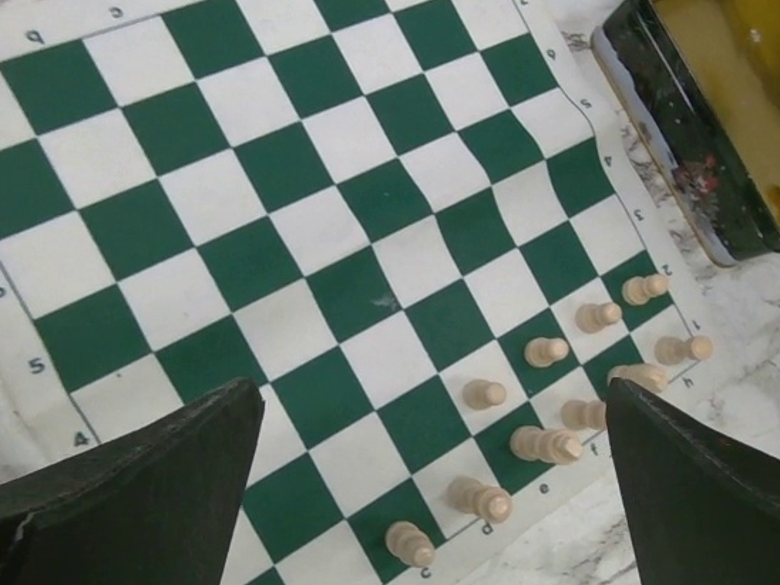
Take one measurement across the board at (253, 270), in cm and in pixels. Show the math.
True size ≈ 33.2 cm
Edge pixels: (15, 405), (584, 84)
Size in pixels = sqrt((584 - 15)^2 + (405 - 84)^2) = 653 px
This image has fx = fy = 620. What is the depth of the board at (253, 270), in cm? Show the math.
Distance = focal length * true size / size in pixels = 620 * 33.2 / 653 = 31.5 cm
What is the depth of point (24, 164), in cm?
27.0
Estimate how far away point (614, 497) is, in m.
0.34
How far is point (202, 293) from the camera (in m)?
0.28
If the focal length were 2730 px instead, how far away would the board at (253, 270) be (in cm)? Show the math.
Distance = focal length * true size / size in pixels = 2730 * 33.2 / 653 = 138.8 cm
